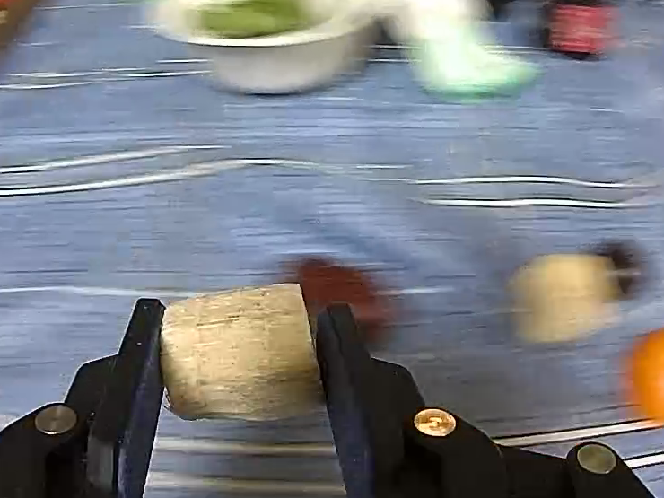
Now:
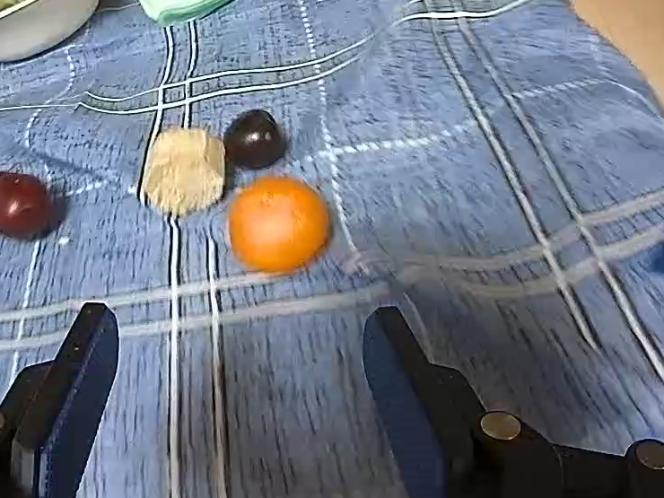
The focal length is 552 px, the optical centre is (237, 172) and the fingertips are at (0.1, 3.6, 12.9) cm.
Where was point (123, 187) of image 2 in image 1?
[473, 299]
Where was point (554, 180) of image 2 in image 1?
out of view
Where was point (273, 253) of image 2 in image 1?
out of view
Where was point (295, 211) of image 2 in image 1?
out of view
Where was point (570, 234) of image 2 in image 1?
out of view
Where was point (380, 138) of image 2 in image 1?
out of view
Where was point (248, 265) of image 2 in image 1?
[644, 413]
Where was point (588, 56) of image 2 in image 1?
out of view
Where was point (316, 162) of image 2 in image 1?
out of view
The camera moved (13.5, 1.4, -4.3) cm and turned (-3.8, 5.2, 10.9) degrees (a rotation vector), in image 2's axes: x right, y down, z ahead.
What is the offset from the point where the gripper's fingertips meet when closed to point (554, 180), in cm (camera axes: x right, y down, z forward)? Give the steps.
In image 1: out of view, so can't triangulate
Depth ~ 18.2 cm
Right of the camera ~ 11.9 cm
Down from the camera ~ 0.3 cm
Offset = (right, down, depth) - fingertips = (11.9, 0.3, 18.2) - (0.1, 3.6, 12.9) = (11.8, -3.3, 5.3) cm
Between the fingers? no
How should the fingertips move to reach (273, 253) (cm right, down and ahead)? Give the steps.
In image 1: out of view, so can't triangulate
Depth ~ 18.6 cm
Right of the camera = (x - centre x) * depth / focal length = (273 - 237) * 18.6 / 552 = 1.2 cm
Down from the camera = (y - centre y) * depth / focal length = (253 - 172) * 18.6 / 552 = 2.7 cm
Offset = (right, down, depth) - fingertips = (1.2, 2.7, 18.6) - (0.1, 3.6, 12.9) = (1.1, -0.9, 5.7) cm
Between the fingers? no
